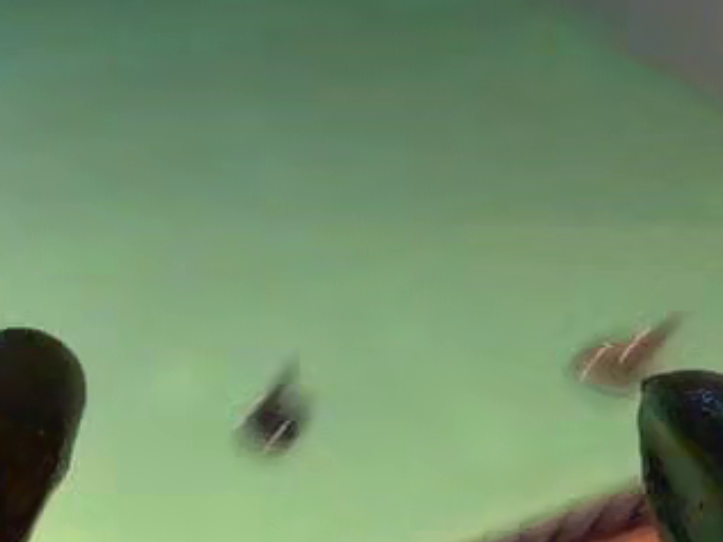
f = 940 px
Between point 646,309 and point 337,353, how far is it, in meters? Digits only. 0.134
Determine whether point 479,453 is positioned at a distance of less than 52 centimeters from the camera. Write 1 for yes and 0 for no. 1
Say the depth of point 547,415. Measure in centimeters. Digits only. 36.2
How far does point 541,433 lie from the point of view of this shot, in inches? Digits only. 14.0
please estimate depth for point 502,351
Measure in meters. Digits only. 0.386
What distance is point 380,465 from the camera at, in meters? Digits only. 0.342
